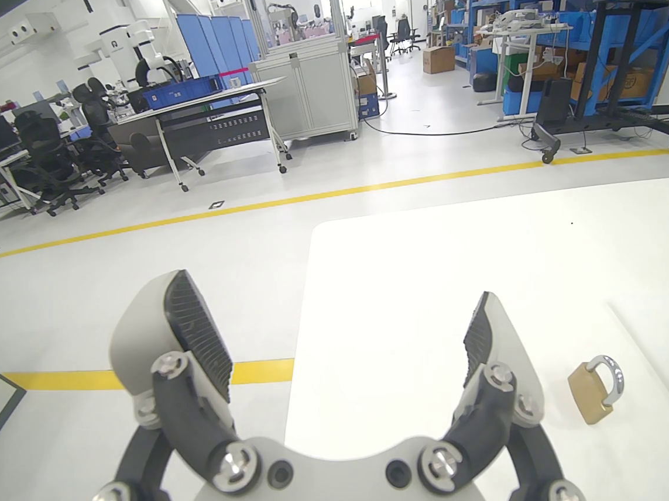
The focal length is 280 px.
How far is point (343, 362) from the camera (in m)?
0.319
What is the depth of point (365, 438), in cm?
26.1
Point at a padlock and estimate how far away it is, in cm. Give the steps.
Location: (594, 395)
Endpoints: (586, 362), (611, 412)
Size in pixels = √((611 - 586)² + (412 - 362)²) = 56 px
Physical size ≈ 4.4 cm
Depth = focal length × physical size / size in pixels = 280 × 4.4 / 56 = 22.0 cm
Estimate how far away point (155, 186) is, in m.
2.999
